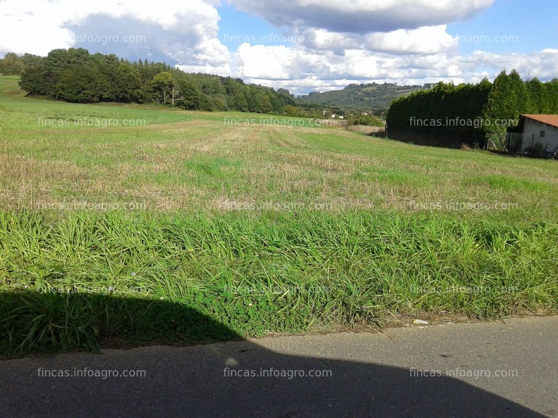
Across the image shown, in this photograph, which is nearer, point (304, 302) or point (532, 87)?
point (304, 302)

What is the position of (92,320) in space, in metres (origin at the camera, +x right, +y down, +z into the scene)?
(-1.71, 1.03, 3.88)

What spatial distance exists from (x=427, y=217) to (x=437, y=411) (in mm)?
4678

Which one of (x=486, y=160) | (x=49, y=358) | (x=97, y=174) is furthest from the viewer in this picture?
(x=486, y=160)

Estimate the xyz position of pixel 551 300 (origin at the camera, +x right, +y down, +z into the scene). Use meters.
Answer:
(3.32, 1.12, 5.14)

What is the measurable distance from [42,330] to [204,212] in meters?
4.21

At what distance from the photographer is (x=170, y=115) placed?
7162cm

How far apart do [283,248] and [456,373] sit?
8.13ft

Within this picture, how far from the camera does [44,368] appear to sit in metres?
3.40

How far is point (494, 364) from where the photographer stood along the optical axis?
3.72 m

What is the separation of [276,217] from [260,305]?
3.25 meters

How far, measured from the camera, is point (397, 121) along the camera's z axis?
52.8m

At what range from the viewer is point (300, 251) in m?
5.38

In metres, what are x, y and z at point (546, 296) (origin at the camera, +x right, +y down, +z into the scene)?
(3.26, 1.07, 5.14)

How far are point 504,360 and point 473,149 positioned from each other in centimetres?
3360

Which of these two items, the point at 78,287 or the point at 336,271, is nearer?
the point at 78,287

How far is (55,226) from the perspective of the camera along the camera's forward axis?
540 centimetres

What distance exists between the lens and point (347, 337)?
4.15m

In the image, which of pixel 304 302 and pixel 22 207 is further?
pixel 22 207

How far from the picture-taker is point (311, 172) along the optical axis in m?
15.4

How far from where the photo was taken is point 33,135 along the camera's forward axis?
23.6 meters

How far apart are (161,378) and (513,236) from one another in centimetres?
531

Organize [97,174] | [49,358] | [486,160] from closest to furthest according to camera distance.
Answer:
[49,358] → [97,174] → [486,160]
